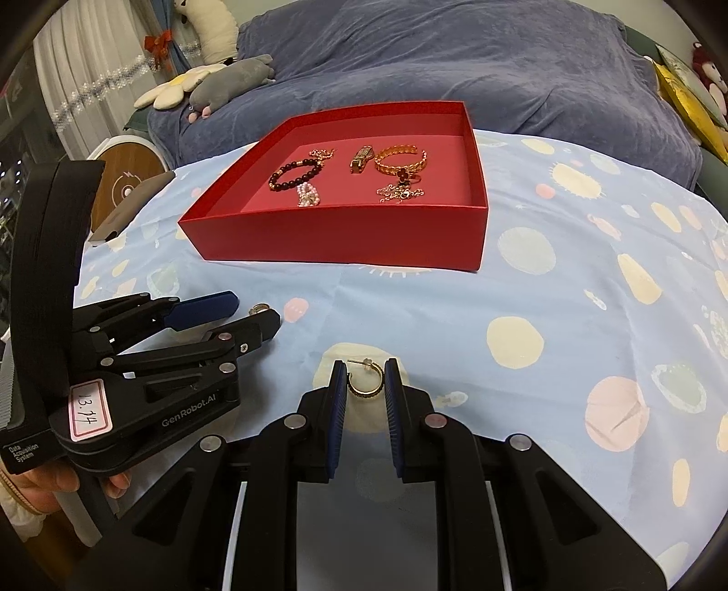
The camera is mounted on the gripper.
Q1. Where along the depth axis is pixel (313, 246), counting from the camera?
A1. 0.186 metres.

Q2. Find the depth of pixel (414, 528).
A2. 0.091 metres.

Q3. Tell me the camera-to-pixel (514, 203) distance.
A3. 0.207 metres.

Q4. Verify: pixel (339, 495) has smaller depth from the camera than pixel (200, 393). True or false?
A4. False.

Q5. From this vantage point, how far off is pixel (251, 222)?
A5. 0.178 metres.

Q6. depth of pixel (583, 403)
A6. 0.106 metres.

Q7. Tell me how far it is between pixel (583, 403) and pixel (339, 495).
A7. 0.133 metres.

